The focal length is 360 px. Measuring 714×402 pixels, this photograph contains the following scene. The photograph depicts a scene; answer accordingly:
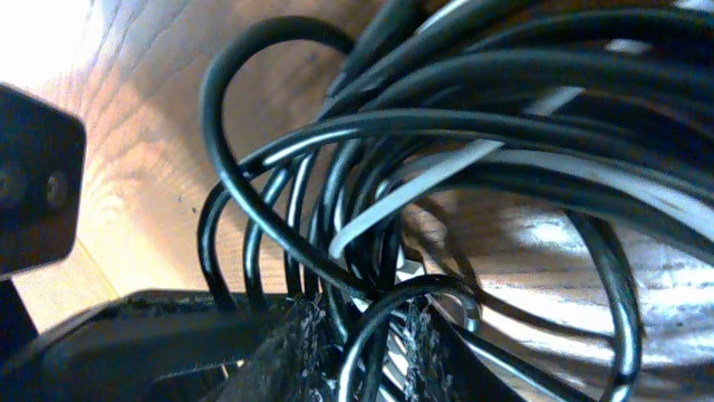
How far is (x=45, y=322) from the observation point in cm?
62.4

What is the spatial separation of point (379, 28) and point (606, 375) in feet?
0.319

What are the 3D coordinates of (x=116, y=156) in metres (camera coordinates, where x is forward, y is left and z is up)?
(0.261, 0.172, 0.031)

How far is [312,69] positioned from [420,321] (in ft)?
0.231

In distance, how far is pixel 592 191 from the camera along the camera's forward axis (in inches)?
2.54

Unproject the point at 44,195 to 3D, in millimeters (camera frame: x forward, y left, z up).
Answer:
(88, 76, 1)

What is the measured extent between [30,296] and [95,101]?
1.960 feet

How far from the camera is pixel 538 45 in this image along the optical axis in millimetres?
61

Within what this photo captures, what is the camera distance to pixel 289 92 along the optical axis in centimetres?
11.0

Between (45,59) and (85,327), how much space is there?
27.5 centimetres

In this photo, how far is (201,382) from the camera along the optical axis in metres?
0.087

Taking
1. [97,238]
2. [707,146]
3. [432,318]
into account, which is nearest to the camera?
[707,146]

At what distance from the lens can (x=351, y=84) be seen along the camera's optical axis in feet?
0.262

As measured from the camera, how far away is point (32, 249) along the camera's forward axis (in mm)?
86

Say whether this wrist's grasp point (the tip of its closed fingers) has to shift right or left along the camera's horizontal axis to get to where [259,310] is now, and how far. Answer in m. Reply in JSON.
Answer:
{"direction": "left", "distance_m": 0.025}

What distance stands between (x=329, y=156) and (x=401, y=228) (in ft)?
0.101

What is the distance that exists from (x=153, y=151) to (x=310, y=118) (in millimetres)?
142

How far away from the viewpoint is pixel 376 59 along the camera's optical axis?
0.080 metres

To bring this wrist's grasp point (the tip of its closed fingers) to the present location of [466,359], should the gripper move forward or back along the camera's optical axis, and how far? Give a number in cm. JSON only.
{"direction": "back", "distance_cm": 3.2}

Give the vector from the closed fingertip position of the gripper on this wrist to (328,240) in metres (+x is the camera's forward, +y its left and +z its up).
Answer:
(0.002, 0.007, 0.024)

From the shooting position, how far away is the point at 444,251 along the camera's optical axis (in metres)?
0.101

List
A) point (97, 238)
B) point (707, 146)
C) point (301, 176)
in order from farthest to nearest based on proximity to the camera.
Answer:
point (97, 238) → point (301, 176) → point (707, 146)

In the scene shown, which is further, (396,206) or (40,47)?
(40,47)

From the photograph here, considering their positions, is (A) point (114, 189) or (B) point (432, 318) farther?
(A) point (114, 189)

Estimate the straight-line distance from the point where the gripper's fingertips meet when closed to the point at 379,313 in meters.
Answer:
0.010

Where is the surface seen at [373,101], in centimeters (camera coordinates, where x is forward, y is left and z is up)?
(7.6, -0.4, 2.1)
